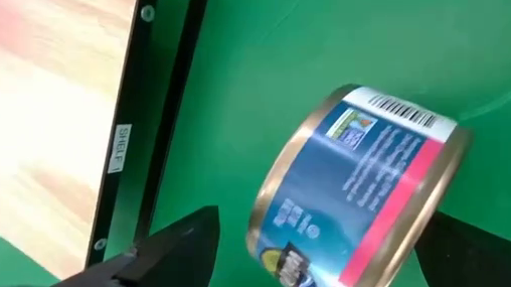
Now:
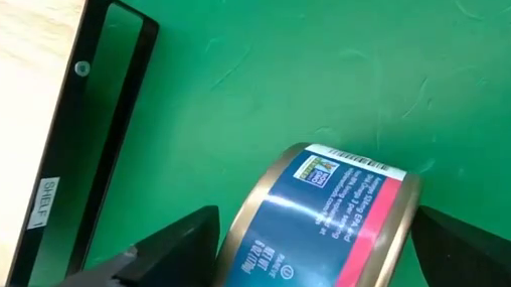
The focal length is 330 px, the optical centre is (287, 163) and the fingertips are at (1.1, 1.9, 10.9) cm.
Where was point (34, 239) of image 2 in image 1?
[113, 183]
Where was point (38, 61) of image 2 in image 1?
[107, 10]
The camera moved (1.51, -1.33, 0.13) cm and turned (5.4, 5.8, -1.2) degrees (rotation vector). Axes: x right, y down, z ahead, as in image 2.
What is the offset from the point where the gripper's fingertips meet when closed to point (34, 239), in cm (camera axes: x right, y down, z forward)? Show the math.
Same point in image 1: (113, 183)
Lens distortion: small
With the camera's turn undone = (113, 183) rotated by (-5.4, -5.8, 1.2) degrees = (65, 212)
Parallax in x = 65 - 34 = 31 px
Pixels from centre = 65 - 287 = -222 px
Depth = (focal length * move right - pixels from centre * move ahead) / parallax = (330 * 1.51 - (-222) * 0.13) / 31 = (498.3 - (-28.86)) / 31 = 527.16 / 31 = 17.0 cm
Right of the camera ~ -13.2 cm
Down from the camera ~ 3.9 cm
From the fingertips = (right, down, depth) - fingertips = (-13.2, 3.9, 17.0) - (1.1, 1.9, 10.9) = (-14.3, 2.0, 6.1) cm
Is that point where the fingertips would close? no
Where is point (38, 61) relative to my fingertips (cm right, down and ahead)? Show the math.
Same point in image 1: (107, 10)
Lens distortion: small
With the camera's turn undone = (107, 10) rotated by (-5.4, -5.8, 1.2) degrees = (73, 34)
Parallax in x = 73 - 38 = 35 px
Pixels from centre = 73 - 287 = -214 px
Depth = (focal length * move right - pixels from centre * move ahead) / parallax = (330 * 1.51 - (-214) * 0.13) / 35 = (498.3 - (-27.82)) / 35 = 526.12 / 35 = 15.0 cm
Right of the camera ~ -11.5 cm
Down from the camera ~ -4.7 cm
From the fingertips = (right, down, depth) - fingertips = (-11.5, -4.7, 15.0) - (1.1, 1.9, 10.9) = (-12.6, -6.6, 4.1) cm
Is that point where the fingertips would close? no
